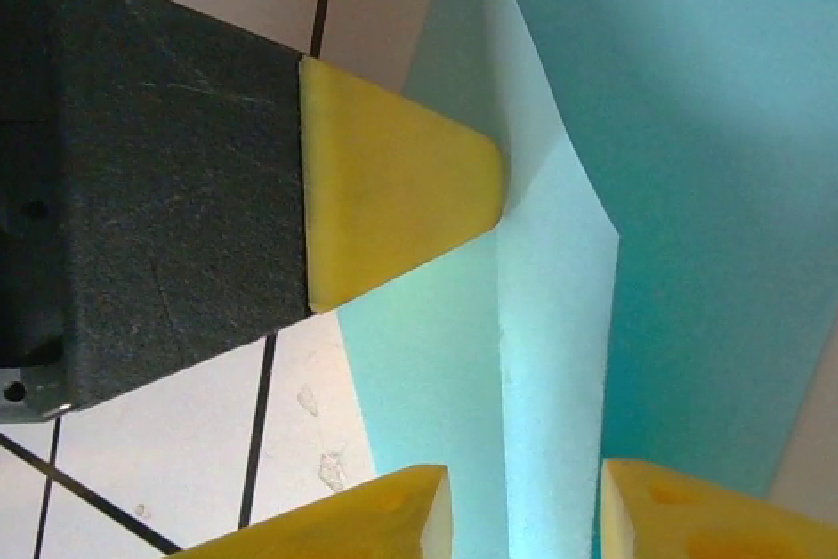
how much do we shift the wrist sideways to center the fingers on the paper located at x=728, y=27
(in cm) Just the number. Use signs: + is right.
3.4
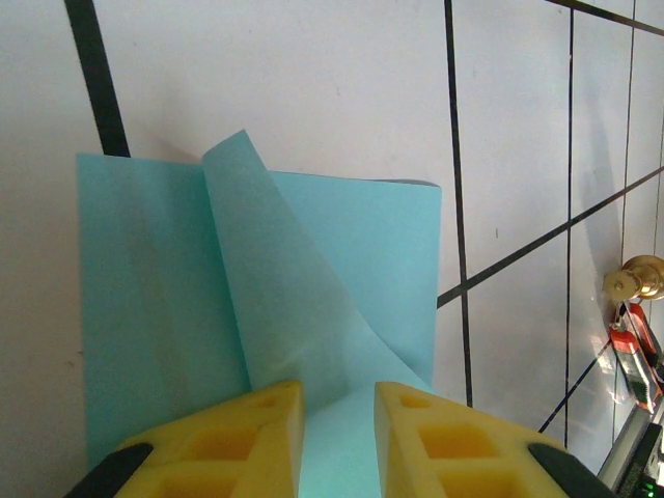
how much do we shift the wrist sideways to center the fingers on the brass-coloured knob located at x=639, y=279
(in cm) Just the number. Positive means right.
18.5
